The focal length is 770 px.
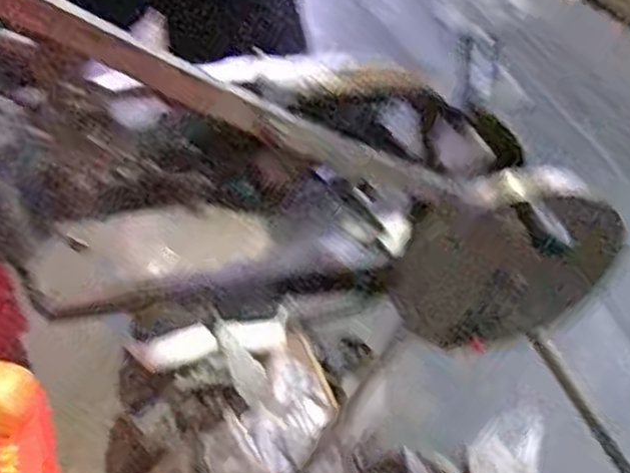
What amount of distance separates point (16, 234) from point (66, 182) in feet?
0.16

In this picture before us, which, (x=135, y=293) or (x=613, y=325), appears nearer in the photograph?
(x=135, y=293)

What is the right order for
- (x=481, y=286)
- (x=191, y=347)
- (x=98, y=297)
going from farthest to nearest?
1. (x=191, y=347)
2. (x=481, y=286)
3. (x=98, y=297)

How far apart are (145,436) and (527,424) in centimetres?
44.0

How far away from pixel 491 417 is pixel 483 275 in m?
0.34

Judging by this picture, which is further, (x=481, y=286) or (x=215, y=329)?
(x=215, y=329)

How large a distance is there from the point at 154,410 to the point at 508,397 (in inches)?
16.03

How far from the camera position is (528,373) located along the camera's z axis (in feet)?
2.89

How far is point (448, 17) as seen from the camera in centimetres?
174.2

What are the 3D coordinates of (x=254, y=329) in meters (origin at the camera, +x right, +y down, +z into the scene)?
(-0.072, 0.111, 0.910)

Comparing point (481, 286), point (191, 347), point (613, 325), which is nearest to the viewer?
point (481, 286)

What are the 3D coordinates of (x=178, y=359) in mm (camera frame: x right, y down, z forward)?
(-151, 136, 837)

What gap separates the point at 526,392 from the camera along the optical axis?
2.898 ft

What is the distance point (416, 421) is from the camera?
2.891 feet

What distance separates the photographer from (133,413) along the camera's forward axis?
86.3cm

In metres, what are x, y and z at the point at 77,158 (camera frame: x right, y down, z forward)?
(-0.151, -0.049, 0.486)

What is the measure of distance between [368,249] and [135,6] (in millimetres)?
530

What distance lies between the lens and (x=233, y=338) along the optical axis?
88.7cm

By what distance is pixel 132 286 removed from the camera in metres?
0.56

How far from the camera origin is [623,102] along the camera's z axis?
1.54m

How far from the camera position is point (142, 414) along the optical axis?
862mm

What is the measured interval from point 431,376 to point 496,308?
0.27 m

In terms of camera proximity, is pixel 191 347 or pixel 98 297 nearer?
pixel 98 297
